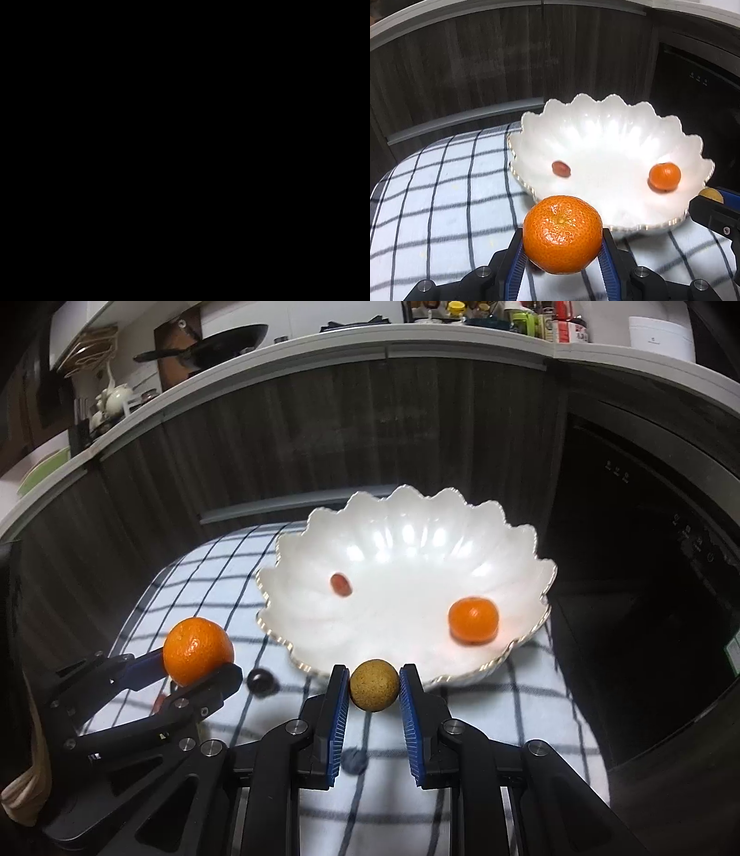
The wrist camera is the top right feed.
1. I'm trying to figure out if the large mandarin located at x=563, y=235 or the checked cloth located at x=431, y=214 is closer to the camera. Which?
That's the large mandarin.
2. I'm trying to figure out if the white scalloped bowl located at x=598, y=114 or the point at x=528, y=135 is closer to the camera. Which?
That's the point at x=528, y=135.
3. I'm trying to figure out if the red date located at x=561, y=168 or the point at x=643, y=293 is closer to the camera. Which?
That's the point at x=643, y=293.
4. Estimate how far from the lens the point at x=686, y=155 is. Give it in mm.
Its depth is about 274 millimeters.
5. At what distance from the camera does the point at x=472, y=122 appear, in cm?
Roughly 63.9 centimeters from the viewpoint.
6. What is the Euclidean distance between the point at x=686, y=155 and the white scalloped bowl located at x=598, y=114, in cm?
~17.7 centimeters
